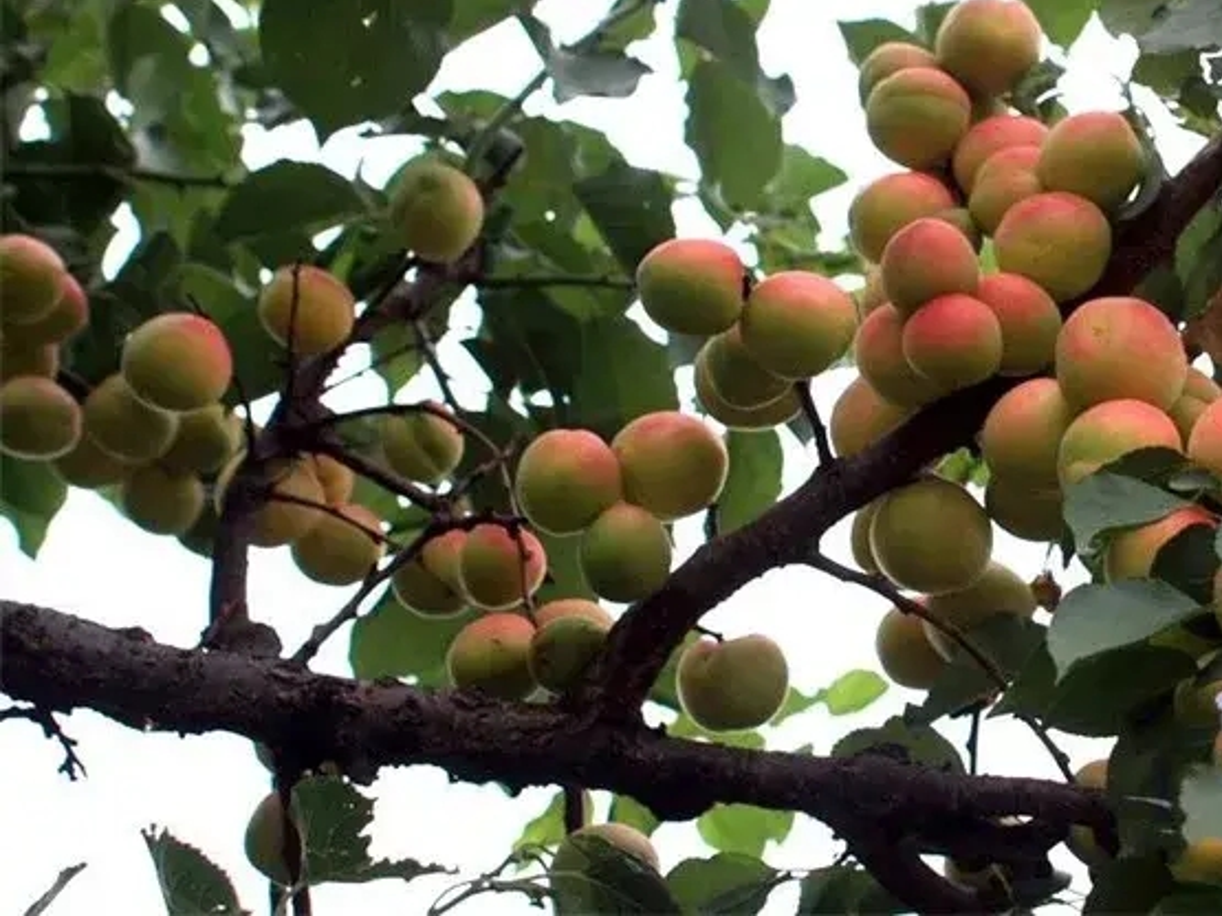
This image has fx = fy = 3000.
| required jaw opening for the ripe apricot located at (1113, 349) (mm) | 45 |
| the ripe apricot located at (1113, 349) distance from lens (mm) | 1015 |
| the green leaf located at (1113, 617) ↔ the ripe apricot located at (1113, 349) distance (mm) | 161 |
